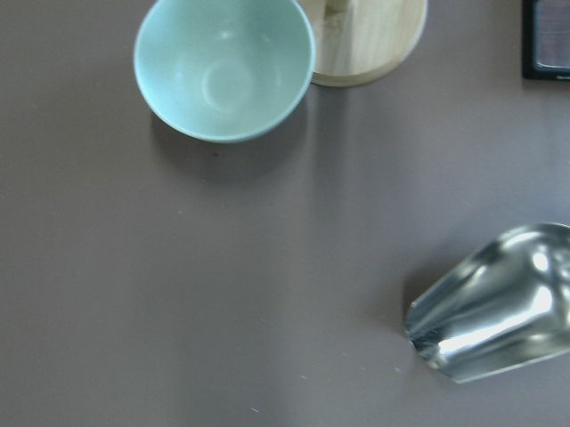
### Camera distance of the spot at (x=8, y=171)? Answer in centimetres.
35.7

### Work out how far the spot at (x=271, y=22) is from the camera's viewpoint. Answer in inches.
13.2

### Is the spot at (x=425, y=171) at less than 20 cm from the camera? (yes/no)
No.

